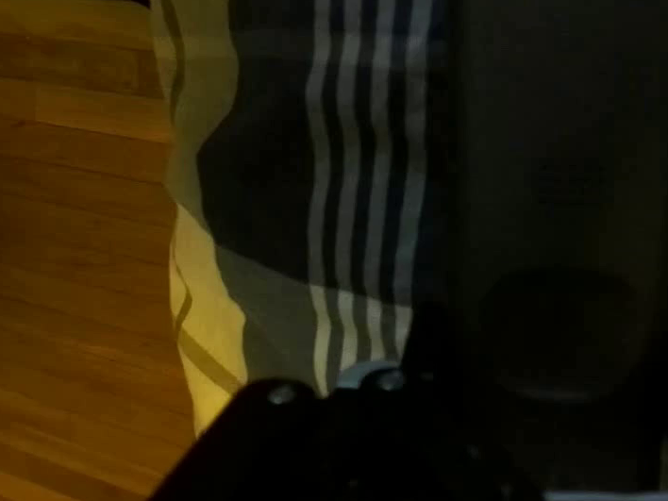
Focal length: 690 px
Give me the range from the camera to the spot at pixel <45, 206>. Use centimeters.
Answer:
About 118.3cm.
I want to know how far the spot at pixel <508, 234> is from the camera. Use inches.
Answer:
About 5.3in from the camera.
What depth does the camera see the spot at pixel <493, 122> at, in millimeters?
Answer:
That's 127mm.
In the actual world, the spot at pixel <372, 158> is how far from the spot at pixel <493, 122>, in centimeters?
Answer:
Around 8.5cm.
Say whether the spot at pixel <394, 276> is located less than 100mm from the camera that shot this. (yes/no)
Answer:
no
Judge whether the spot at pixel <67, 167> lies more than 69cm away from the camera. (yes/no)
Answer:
yes
